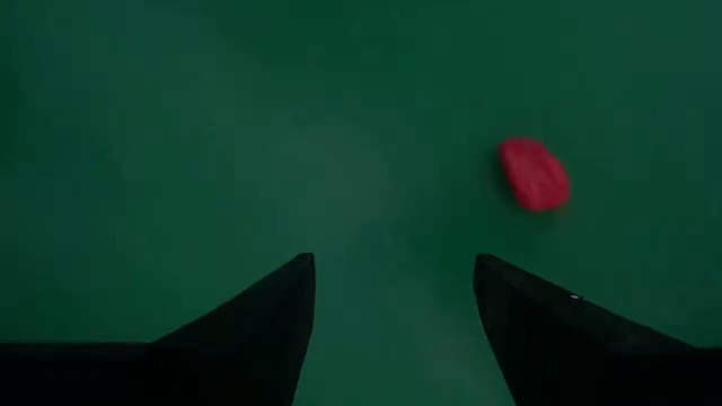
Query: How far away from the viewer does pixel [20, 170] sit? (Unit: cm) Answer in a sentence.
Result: Pixel [20, 170] is at a depth of 25.2 centimetres.
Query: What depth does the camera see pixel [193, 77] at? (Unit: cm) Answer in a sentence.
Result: Looking through the camera, pixel [193, 77] is about 22.6 centimetres away.
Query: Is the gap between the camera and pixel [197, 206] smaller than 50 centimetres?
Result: yes
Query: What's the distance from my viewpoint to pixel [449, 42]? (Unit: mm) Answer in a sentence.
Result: The z-distance from the camera to pixel [449, 42] is 196 millimetres.
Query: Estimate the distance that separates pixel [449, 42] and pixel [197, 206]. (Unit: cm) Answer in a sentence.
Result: The 3D distance between pixel [449, 42] and pixel [197, 206] comes to 17.5 centimetres.
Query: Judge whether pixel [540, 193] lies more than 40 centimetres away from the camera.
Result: no
